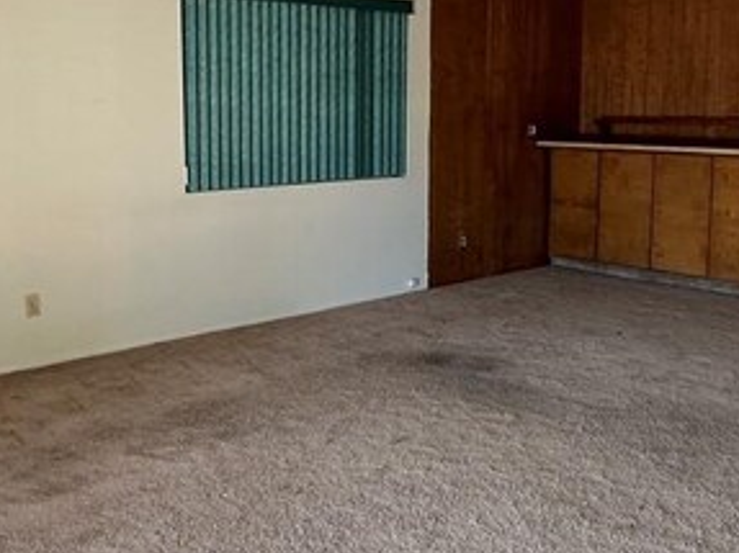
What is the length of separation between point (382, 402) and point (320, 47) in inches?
92.2

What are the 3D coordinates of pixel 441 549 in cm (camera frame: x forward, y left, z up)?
(257, -20, -76)

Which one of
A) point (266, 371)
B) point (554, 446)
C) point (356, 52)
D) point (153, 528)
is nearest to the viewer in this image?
point (153, 528)

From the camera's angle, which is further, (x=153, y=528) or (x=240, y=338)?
(x=240, y=338)

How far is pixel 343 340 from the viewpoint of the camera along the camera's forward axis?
4.75 meters

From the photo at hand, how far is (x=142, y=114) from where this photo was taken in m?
4.48

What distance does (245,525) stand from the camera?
2712 millimetres

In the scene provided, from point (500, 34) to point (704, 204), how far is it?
184 cm

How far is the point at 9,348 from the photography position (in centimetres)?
421

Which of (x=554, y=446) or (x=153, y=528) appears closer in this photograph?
(x=153, y=528)

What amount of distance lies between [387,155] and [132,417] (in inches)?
104

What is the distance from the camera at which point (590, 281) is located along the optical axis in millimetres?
6302

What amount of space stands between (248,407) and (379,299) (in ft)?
6.79

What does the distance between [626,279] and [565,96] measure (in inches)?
61.1

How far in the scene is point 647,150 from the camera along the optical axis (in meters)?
6.08

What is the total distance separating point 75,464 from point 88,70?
2.02 metres

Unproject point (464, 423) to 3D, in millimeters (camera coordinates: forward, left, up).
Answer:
(3552, -377, -569)

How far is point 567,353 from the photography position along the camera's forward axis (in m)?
4.52

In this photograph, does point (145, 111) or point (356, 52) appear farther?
point (356, 52)

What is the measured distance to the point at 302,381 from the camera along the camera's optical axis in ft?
13.4

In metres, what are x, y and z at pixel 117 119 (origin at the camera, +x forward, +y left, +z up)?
(4.40, 1.26, 0.79)

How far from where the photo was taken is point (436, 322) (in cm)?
513

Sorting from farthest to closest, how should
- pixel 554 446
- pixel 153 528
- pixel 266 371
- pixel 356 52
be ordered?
pixel 356 52 > pixel 266 371 > pixel 554 446 > pixel 153 528
